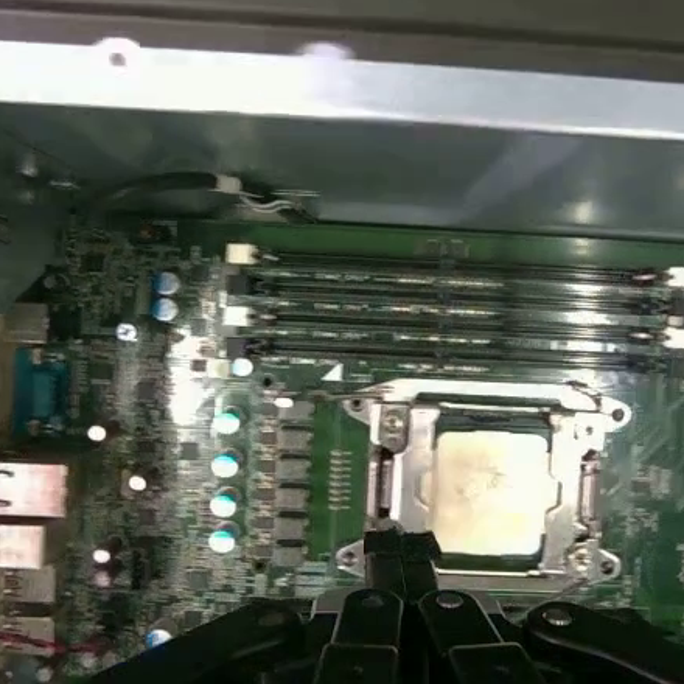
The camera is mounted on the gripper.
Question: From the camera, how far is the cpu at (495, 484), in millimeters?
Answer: 216 mm

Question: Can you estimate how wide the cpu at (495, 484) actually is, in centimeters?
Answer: 4.4 cm

